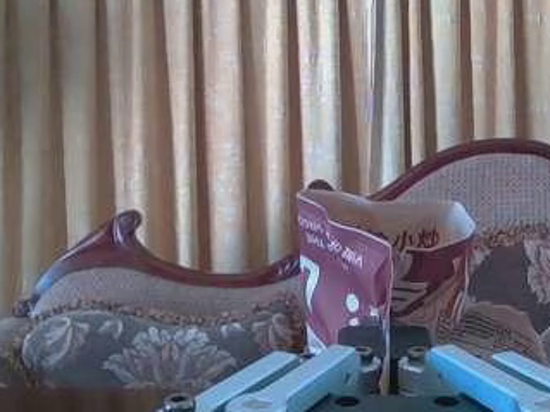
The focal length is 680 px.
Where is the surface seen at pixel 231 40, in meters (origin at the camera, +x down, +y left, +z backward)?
(-0.598, 0.151, -2.440)

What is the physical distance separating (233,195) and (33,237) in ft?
2.571

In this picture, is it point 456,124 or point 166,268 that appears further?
point 456,124

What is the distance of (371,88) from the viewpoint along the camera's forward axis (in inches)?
93.69

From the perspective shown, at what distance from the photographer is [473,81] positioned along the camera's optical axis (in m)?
2.373

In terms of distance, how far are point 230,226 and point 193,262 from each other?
187 millimetres

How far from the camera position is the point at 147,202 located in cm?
254.1

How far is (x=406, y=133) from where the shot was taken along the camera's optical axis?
94.15 inches

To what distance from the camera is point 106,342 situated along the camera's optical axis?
5.691 feet

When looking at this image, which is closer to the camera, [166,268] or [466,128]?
[166,268]

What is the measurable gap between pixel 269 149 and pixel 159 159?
16.19 inches

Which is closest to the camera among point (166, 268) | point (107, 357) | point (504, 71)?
point (107, 357)

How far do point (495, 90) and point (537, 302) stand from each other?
1.060m

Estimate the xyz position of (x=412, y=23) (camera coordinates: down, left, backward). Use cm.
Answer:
(-65.6, -49.5, -235.9)

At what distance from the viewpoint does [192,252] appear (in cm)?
252.2

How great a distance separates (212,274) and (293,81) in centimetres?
81.5

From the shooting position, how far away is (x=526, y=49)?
2330 millimetres

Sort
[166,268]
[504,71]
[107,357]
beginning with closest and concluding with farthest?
[107,357] < [166,268] < [504,71]

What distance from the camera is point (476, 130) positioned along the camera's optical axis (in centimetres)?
238.2

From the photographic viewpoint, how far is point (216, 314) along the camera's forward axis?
6.080 feet

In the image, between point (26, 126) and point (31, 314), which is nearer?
point (31, 314)

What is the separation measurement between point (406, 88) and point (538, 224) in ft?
3.055

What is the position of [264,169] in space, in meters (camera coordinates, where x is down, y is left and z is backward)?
(-0.133, 0.032, -2.471)
